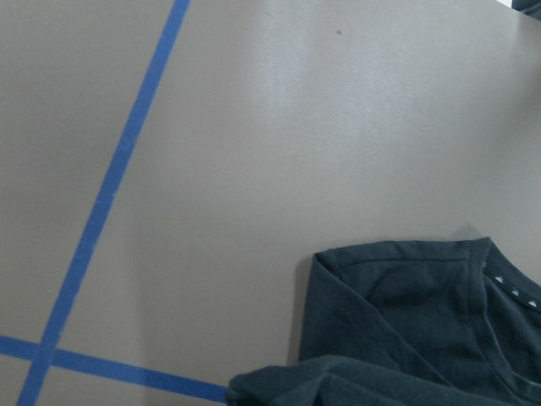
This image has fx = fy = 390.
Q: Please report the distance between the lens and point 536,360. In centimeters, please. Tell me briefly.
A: Along the camera's viewing axis, point 536,360 is 33.3 cm out.
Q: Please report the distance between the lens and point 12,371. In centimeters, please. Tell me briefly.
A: Along the camera's viewing axis, point 12,371 is 22.0 cm out.
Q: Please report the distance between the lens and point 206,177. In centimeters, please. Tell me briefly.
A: Along the camera's viewing axis, point 206,177 is 27.0 cm out.
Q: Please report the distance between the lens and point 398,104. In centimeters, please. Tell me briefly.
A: Along the camera's viewing axis, point 398,104 is 32.8 cm out.
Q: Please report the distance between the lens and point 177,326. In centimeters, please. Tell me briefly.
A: Along the camera's viewing axis, point 177,326 is 25.1 cm out.
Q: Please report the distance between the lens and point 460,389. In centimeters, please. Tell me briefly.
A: Along the camera's viewing axis, point 460,389 is 30.8 cm out.
